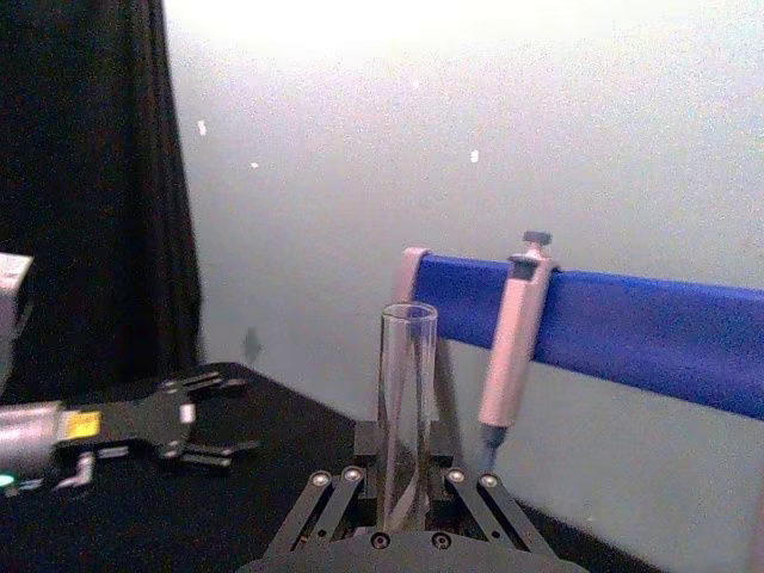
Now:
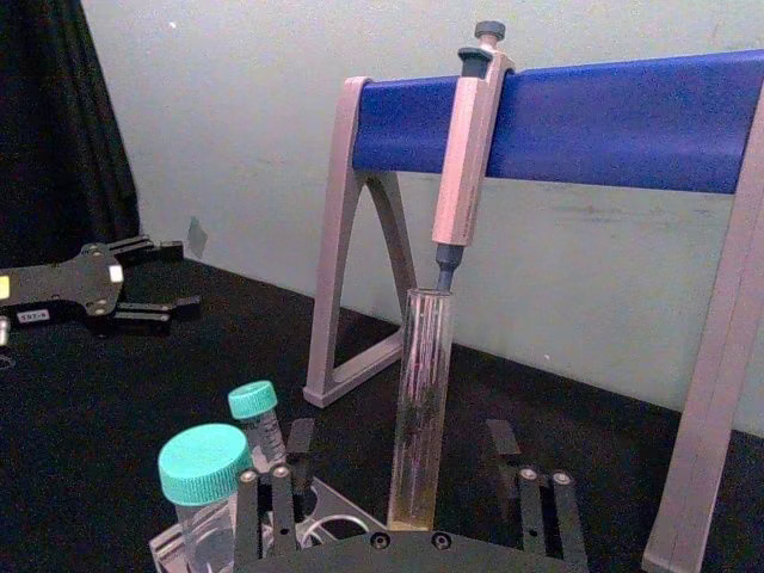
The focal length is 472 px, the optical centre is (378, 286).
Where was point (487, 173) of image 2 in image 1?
[533, 358]
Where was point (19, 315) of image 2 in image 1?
[103, 451]
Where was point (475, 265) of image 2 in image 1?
[519, 415]
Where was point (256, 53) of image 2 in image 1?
[324, 197]
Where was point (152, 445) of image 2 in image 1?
out of view
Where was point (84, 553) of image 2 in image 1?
out of view
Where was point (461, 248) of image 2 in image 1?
[505, 429]
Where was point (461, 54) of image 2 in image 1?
[511, 260]
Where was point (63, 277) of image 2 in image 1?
[143, 415]
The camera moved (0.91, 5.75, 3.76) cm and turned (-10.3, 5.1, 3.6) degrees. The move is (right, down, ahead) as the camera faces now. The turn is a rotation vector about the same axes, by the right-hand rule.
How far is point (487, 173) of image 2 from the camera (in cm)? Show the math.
Same point in image 1: (533, 358)
Lens distortion: small
With the camera's turn undone = (533, 358) rotated by (10.3, -5.1, -3.6) degrees = (488, 264)
Parallax in y = 264 - 173 = 91 px
Pixels from centre = 264 - 286 = -22 px
Depth = (focal length * move down - pixels from centre * move ahead) / parallax = (472 * 5.75 - (-22) * 3.76) / 91 = (2714 - (-82.72)) / 91 = 2796.72 / 91 = 30.7 cm
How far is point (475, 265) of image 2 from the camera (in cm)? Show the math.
Same point in image 1: (519, 415)
Lens distortion: small
With the camera's turn undone = (519, 415) rotated by (10.3, -5.1, -3.6) degrees = (476, 318)
Parallax in y = 318 - 265 = 53 px
Pixels from centre = 318 - 286 = 32 px
Depth = (focal length * move down - pixels from centre * move ahead) / parallax = (472 * 5.75 - 32 * 3.76) / 53 = (2714 - 120.32) / 53 = 2593.68 / 53 = 48.9 cm
